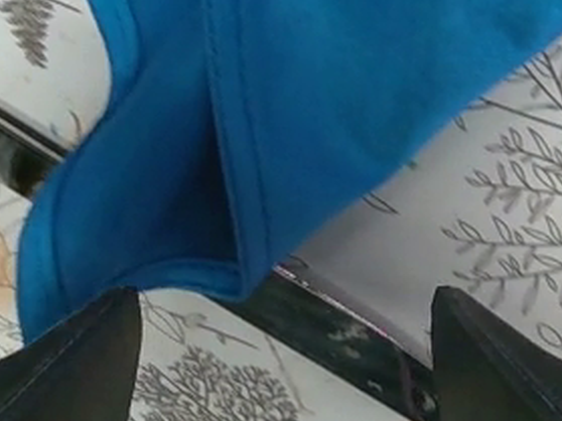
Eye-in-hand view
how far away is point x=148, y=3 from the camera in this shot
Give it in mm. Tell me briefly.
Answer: It's roughly 159 millimetres from the lens.
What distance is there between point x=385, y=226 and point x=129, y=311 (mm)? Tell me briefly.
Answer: It comes to 58 millimetres.
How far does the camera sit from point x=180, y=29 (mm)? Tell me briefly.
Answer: It's about 155 millimetres away.
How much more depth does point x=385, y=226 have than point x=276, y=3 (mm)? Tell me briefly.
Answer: 45 millimetres more distance.
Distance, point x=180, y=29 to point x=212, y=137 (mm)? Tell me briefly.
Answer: ~27 millimetres
